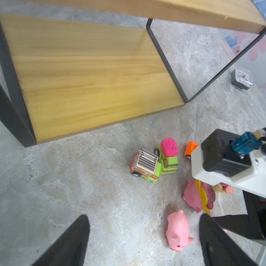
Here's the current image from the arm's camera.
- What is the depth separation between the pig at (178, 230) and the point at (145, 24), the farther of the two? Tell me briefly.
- Something like 18.8 cm.
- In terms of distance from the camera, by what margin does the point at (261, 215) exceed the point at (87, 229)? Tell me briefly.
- Around 5.2 cm, I think.
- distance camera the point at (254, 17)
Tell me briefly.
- Its depth is about 16.4 cm.
